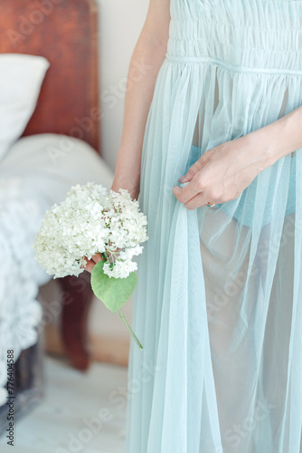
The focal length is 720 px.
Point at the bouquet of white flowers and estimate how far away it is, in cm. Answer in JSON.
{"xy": [91, 237], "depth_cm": 97.6}
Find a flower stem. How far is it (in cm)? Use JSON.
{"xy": [129, 328], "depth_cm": 102.9}
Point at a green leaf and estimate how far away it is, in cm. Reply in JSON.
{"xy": [112, 287], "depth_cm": 100.8}
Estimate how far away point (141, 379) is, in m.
1.10
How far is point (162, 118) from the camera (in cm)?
104.8
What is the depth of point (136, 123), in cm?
112.1
